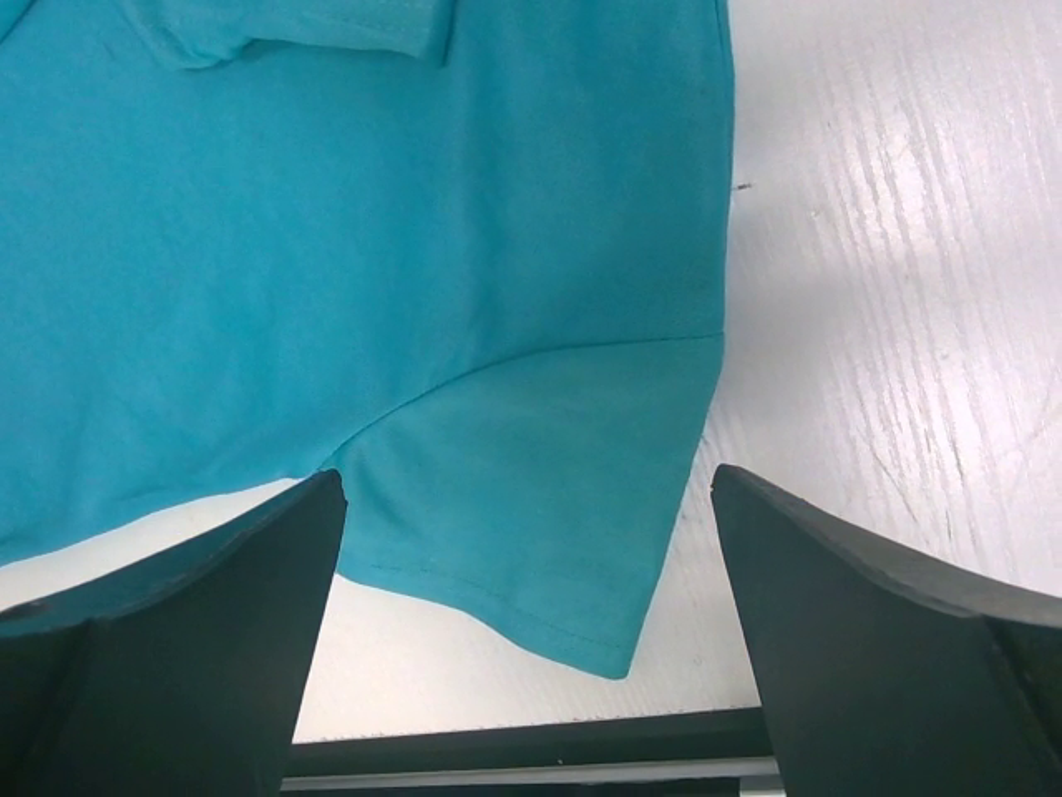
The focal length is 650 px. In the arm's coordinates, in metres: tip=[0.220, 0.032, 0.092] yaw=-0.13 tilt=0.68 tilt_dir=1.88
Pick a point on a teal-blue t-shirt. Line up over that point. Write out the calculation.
Teal-blue t-shirt: at (395, 244)
Going straight down, the gripper lands at: (614, 390)
Offset right in the picture ≈ -0.083 m
Offset up in the picture ≈ 0.049 m
Picture right, in the arm's axes = (cos(yaw), sin(yaw)) = (cos(-0.13), sin(-0.13)) = (0.992, -0.130)
Picture up, in the arm's axes = (-sin(yaw), cos(yaw)) = (0.130, 0.992)
Move = offset right × picture right + offset up × picture up = -0.083 × (0.992, -0.130) + 0.049 × (0.130, 0.992) = (-0.076, 0.059) m
Goal = tip + move = (0.220, 0.032) + (-0.076, 0.059) = (0.144, 0.091) m
Distance to move = √((-0.076)² + 0.059²) = 0.096 m
Lined up before the move (within 0.02 m)? 0.096 ≥ 0.02, so no
